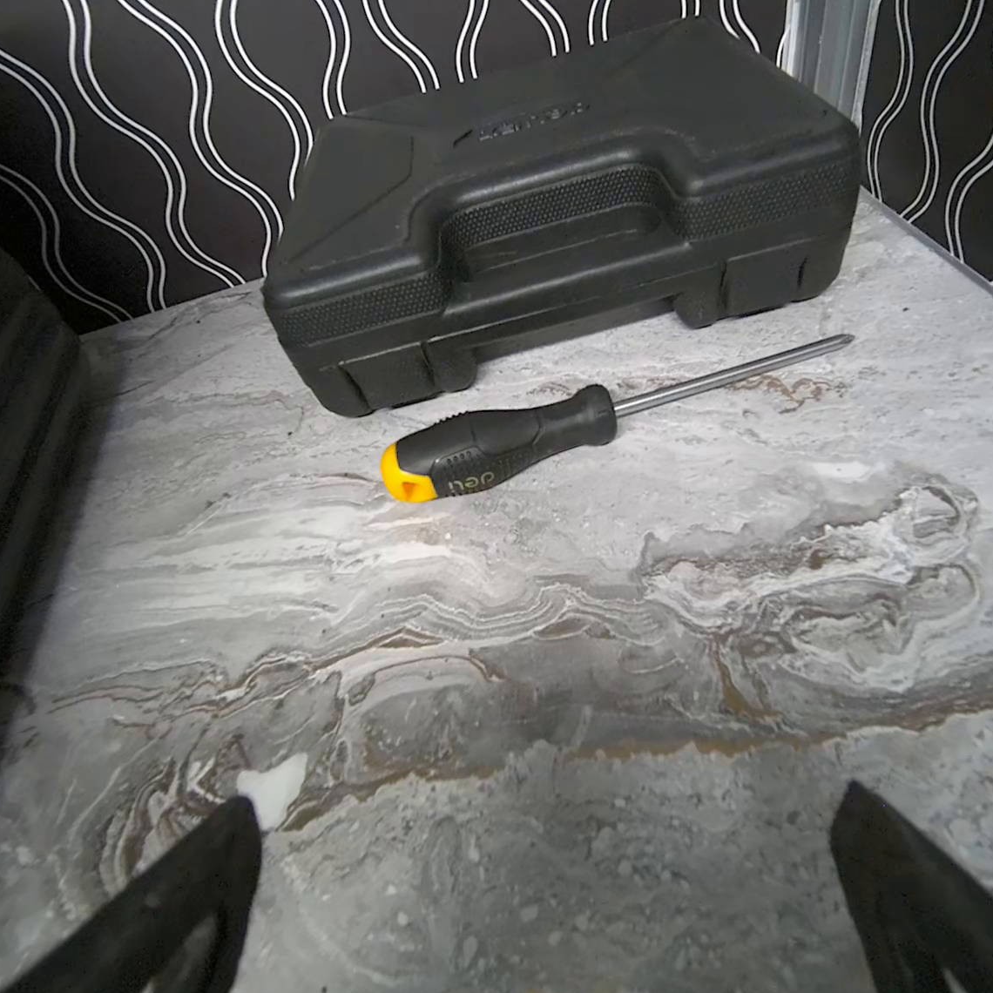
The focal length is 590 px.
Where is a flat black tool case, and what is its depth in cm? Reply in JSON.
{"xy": [558, 212], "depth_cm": 24.8}
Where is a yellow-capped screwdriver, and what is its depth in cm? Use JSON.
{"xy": [496, 441], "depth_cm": 21.3}
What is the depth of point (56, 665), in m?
0.209
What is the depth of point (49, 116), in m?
0.335
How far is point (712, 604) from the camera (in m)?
0.176
